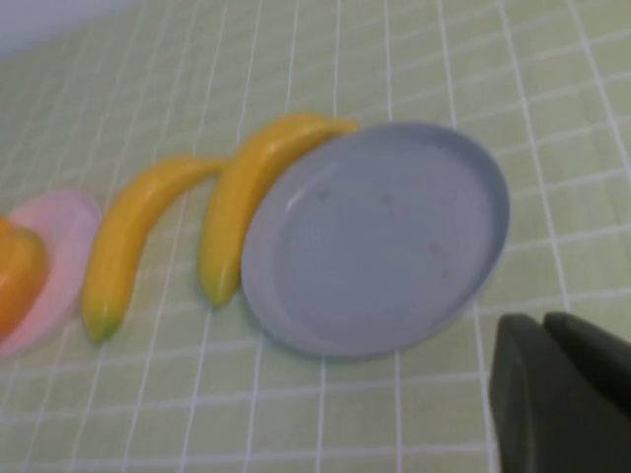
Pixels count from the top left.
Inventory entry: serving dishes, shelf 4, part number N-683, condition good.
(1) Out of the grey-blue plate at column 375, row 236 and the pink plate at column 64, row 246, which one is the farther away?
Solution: The pink plate.
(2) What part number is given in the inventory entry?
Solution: N-683
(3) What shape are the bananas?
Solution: Long and curved
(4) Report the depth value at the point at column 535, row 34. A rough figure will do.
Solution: 45 centimeters.
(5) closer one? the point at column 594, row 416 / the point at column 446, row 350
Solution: The point at column 594, row 416.
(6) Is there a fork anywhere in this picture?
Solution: No, there isn't.
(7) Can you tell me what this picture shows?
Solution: Two yellow bananas lie beside a grey-blue plate on a pale green surface with white grid lines, with a pink plate holding an orange item at the left and dark gripper parts at the lower right.
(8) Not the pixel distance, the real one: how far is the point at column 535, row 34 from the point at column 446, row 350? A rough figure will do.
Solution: 26 centimeters.
